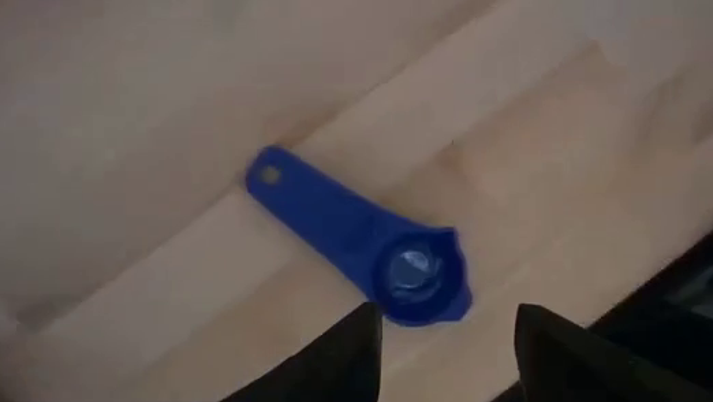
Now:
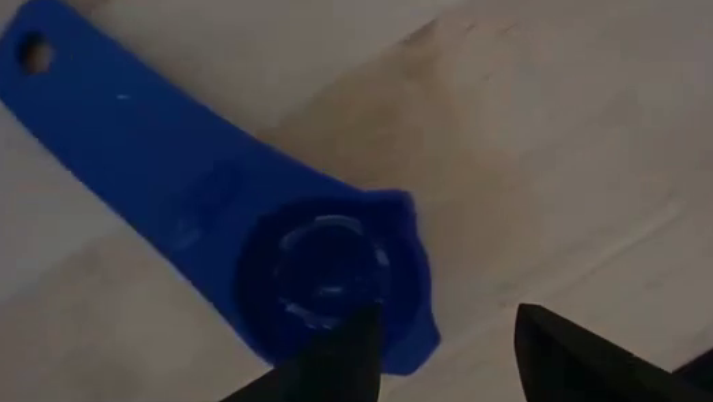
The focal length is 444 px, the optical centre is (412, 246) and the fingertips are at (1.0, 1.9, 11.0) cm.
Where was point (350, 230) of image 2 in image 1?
[425, 248]
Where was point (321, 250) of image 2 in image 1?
[413, 258]
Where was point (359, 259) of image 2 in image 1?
[433, 259]
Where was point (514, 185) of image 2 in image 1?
[503, 214]
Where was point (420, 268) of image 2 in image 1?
[466, 260]
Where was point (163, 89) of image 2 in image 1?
[337, 188]
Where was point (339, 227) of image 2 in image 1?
[420, 247]
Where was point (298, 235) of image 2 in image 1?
[400, 253]
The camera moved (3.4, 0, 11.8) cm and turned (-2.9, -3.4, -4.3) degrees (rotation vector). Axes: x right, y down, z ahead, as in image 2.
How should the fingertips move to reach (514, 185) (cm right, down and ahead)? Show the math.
In image 1: (503, 214)
Lens distortion: too large to triangulate
Depth ≈ 14.4 cm
Right of the camera = (x - centre x) · depth / focal length = (514 - 412) · 14.4 / 444 = 3.3 cm
Down from the camera = (y - centre y) · depth / focal length = (185 - 246) · 14.4 / 444 = -2.0 cm
From the fingertips = (right, down, depth) - fingertips = (3.3, -2.0, 14.4) - (1.0, 1.9, 11.0) = (2.3, -3.9, 3.4) cm
Between the fingers? no
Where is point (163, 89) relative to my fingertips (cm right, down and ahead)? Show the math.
In image 1: (337, 188)
Lens distortion: small
Corrected for the turn = (337, 188) rotated by (2.9, 3.4, 4.3) degrees = (369, 161)
Disparity in x = 369 - 163 = 206 px
Pixels from centre = 369 - 412 = -43 px
Depth = (focal length · move right - pixels from centre · move ahead) / disparity = (444 · 3.4 - (-43) · 11.8) / 206 = (1509.6 - (-507.4)) / 206 = 2017 / 206 = 9.8 cm
Right of the camera = (x - centre x) · depth / focal length = (163 - 412) · 9.8 / 444 = -5.5 cm
Down from the camera = (y - centre y) · depth / focal length = (89 - 246) · 9.8 / 444 = -3.5 cm
From the fingertips = (right, down, depth) - fingertips = (-5.5, -3.5, 9.8) - (1.0, 1.9, 11.0) = (-6.5, -5.4, -1.2) cm
Between the fingers? no
